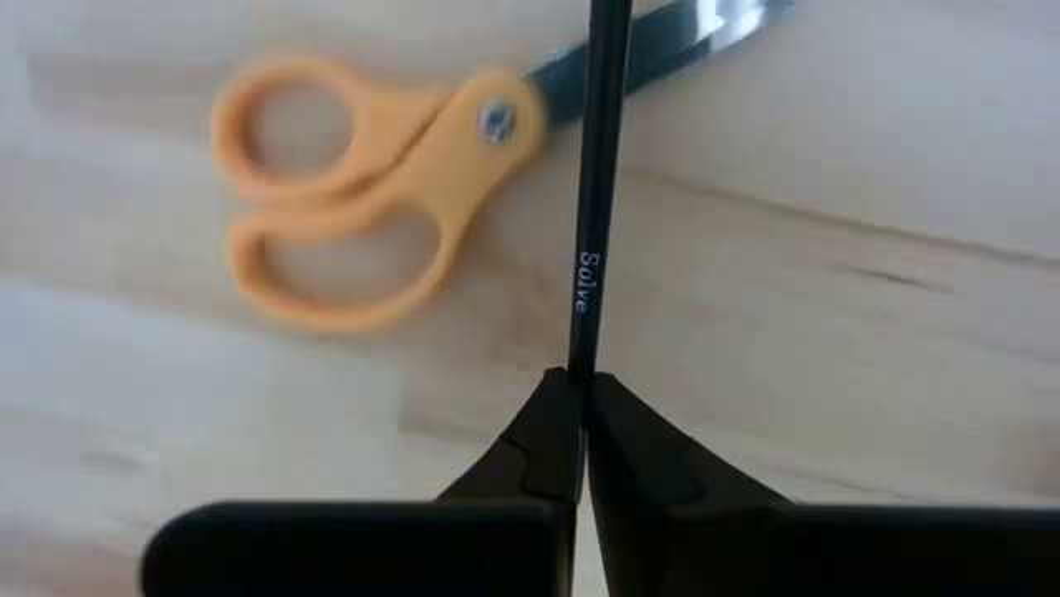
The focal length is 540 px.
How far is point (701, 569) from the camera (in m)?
0.049
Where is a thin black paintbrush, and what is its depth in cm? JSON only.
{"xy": [590, 218], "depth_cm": 9.2}
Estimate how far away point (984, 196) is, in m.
0.100
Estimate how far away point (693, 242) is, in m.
0.111
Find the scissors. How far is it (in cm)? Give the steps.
Pixel: (443, 141)
Edge pixels: (398, 88), (406, 313)
Size in pixels = √((406 - 398)² + (313 - 88)²) = 225 px
Real size ≈ 4.9 cm
Distance from the camera = focal length · real size / size in pixels = 540 · 4.9 / 225 = 11.8 cm
